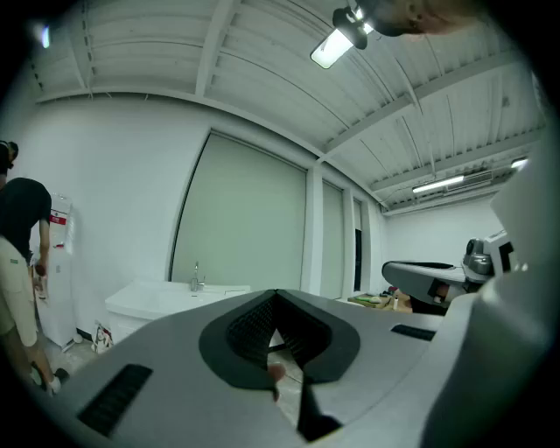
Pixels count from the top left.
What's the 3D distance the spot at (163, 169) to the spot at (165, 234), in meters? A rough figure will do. Approximately 0.58 meters.
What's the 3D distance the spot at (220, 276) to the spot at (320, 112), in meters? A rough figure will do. Approximately 2.18 meters.
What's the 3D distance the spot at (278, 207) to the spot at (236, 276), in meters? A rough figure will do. Approximately 0.95 meters.
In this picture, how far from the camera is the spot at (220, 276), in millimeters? Approximately 1181 millimeters.
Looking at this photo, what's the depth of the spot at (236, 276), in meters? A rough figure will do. Approximately 1.27 meters.
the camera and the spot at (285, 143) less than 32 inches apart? No.
